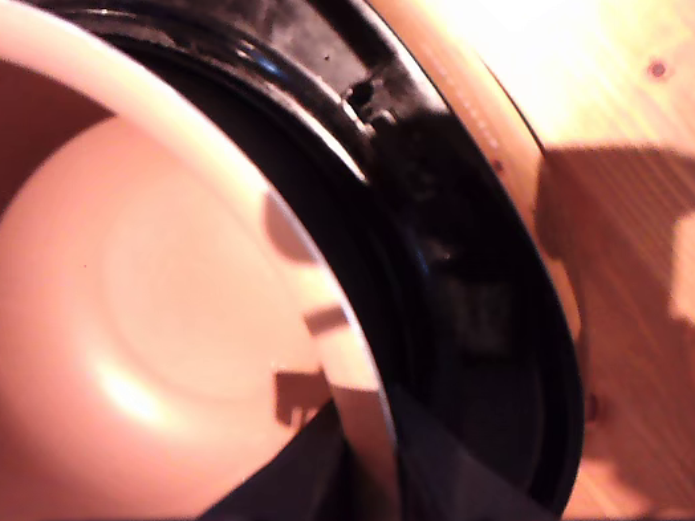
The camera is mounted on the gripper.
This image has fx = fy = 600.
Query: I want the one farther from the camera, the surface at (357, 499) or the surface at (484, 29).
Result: the surface at (484, 29)
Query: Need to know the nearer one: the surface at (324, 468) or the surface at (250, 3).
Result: the surface at (324, 468)
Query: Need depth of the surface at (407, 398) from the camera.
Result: about 12.2 centimeters
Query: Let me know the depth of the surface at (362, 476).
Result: about 10.5 centimeters
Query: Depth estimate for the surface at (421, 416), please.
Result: about 11.2 centimeters
